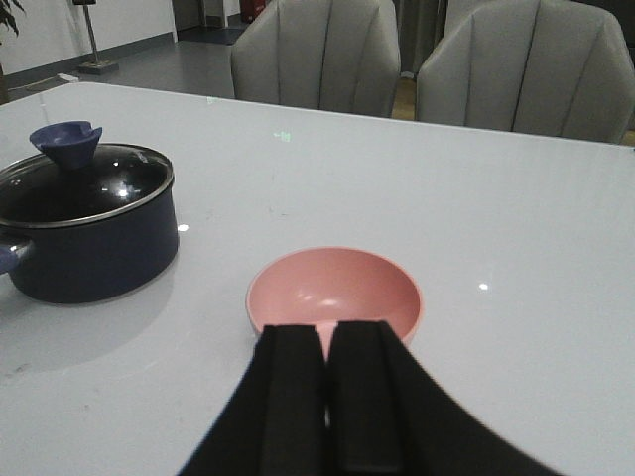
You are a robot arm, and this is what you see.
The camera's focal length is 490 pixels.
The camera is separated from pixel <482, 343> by 41.0 centimeters.
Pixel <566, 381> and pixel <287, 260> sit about 23.7 centimeters from each other.
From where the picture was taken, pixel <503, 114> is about 122.8 centimeters away.
